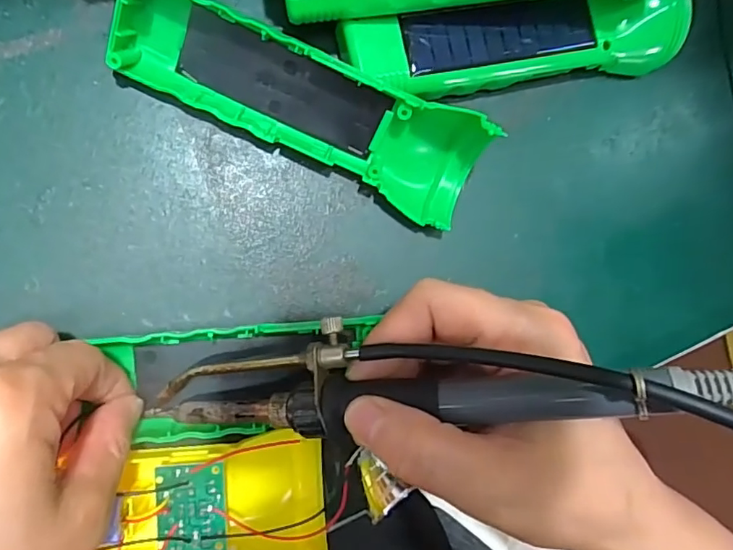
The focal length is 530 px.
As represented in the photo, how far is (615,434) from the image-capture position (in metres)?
0.178

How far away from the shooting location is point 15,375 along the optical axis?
147 mm

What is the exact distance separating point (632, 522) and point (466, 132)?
16.1 centimetres

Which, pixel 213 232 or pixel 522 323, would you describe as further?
pixel 213 232

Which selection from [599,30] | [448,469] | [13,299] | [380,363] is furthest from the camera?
[599,30]

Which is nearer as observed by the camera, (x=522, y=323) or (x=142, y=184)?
(x=522, y=323)

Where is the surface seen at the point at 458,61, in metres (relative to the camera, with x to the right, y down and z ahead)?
(0.041, -0.097, 0.236)

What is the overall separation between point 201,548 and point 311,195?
0.150m

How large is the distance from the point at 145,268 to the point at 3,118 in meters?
0.087

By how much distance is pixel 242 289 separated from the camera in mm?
234

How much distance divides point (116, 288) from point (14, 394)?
0.085 m

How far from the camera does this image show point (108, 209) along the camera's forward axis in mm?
222

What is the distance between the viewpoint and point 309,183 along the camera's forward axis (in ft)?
0.791

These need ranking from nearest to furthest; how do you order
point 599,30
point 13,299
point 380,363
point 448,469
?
1. point 448,469
2. point 380,363
3. point 13,299
4. point 599,30

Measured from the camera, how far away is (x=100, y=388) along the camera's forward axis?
0.631 ft

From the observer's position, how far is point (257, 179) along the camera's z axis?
0.773 feet

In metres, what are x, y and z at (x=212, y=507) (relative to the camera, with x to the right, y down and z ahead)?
(-0.060, 0.089, 0.204)

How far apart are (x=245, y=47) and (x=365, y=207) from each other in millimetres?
88

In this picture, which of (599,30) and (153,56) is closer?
(153,56)

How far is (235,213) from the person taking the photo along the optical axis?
234 mm

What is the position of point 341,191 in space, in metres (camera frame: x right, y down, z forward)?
(-0.012, -0.039, 0.244)

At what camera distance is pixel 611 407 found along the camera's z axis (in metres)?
0.159

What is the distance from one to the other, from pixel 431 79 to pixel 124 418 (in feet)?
0.623
